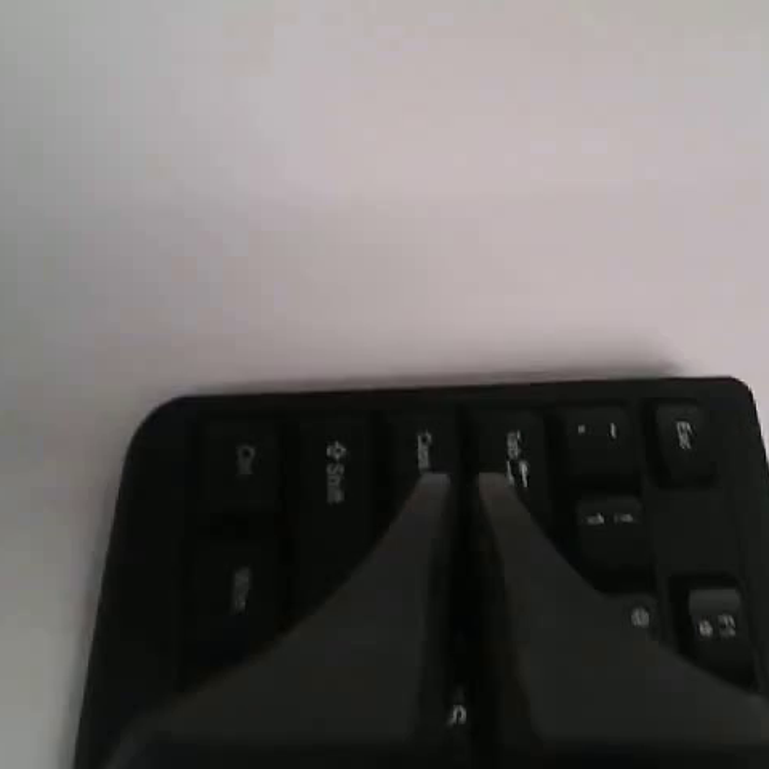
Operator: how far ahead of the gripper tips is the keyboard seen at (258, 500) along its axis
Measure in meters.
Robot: 0.040
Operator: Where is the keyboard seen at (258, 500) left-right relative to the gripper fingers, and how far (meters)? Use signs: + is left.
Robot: +0.040
